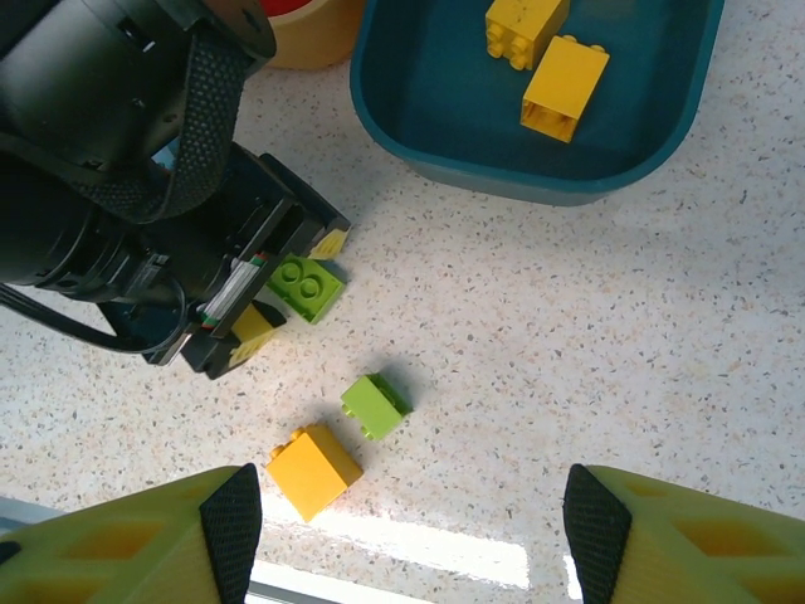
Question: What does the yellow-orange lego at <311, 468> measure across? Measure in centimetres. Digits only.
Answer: 4.0

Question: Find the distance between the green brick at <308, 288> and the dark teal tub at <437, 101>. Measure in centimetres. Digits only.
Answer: 14.0

